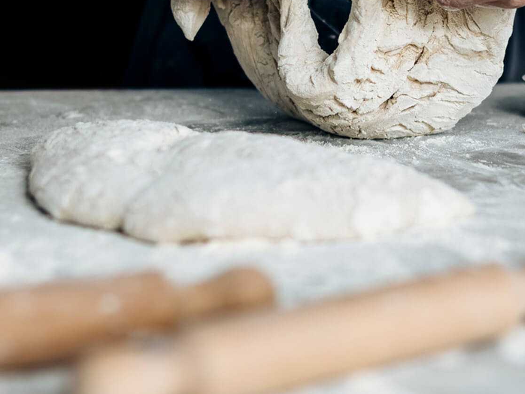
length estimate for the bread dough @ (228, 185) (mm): 279
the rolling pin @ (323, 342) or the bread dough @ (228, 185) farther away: bread dough
